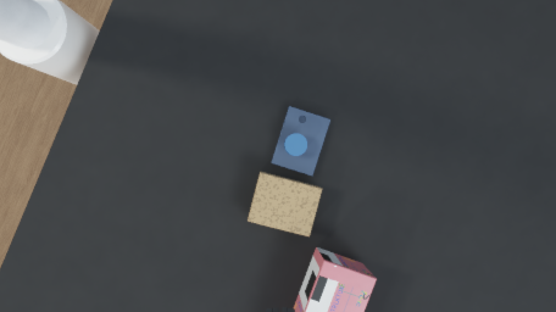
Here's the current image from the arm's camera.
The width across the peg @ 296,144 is 2.7 centimeters.
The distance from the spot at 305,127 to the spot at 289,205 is 9.8 centimeters.
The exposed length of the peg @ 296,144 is 1.6 centimeters.
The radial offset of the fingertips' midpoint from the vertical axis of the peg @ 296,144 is 7.7 centimeters.
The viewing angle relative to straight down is 2°.
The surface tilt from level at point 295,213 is 0°.
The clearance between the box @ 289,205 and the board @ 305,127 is 1.1 centimeters.
